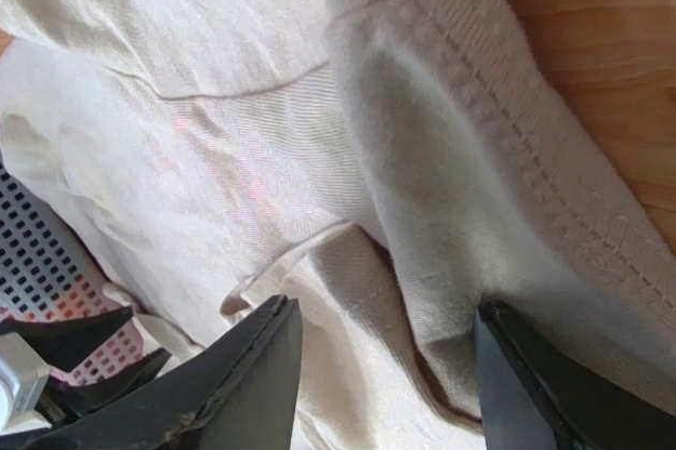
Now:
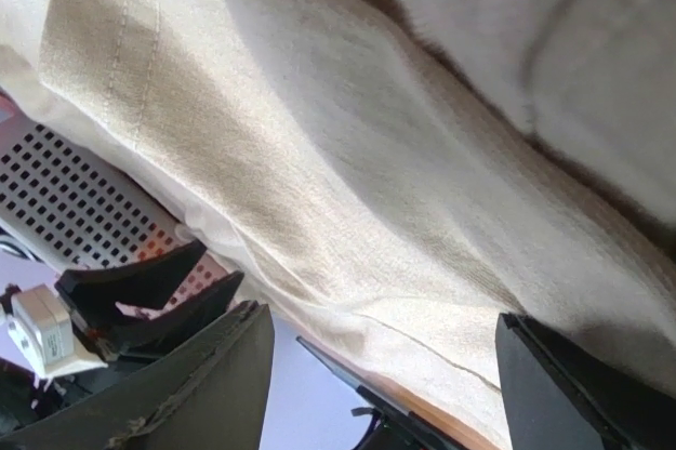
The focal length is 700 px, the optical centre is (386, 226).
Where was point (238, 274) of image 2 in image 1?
[175, 358]
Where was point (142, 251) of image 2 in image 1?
[63, 301]
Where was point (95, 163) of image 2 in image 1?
[41, 208]
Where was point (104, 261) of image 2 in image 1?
[22, 306]
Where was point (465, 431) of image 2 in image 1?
out of view
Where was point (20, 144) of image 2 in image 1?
out of view
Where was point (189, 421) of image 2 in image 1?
on the gripper
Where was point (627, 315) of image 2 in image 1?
out of view
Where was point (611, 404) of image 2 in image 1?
on the gripper
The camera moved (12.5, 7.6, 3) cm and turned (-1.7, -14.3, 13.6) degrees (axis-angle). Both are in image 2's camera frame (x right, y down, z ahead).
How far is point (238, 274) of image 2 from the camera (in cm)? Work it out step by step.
Same point in image 1: (175, 358)
Lens distortion: small
Corrected for the turn = (175, 358) rotated by (1.7, 14.3, -13.6) degrees = (387, 356)
Shift in x = 387 - 238 = 149 px
Pixels from centre = 387 - 386 = 1 px
Depth = (focal length * move right - pixels from centre * move ahead) / shift = (700 * 12.5 - 1 * 3) / 149 = (8750 - 3) / 149 = 8747 / 149 = 58.7 cm
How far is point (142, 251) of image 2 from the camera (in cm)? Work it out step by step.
Same point in image 1: (63, 301)
Lens distortion: small
Corrected for the turn = (63, 301) rotated by (1.7, 14.3, -13.6) degrees = (278, 324)
Shift in x = 278 - 142 = 136 px
Pixels from centre = 278 - 386 = -108 px
Depth = (focal length * move right - pixels from centre * move ahead) / shift = (700 * 12.5 - (-108) * 3) / 136 = (8750 - (-324)) / 136 = 9074 / 136 = 66.7 cm
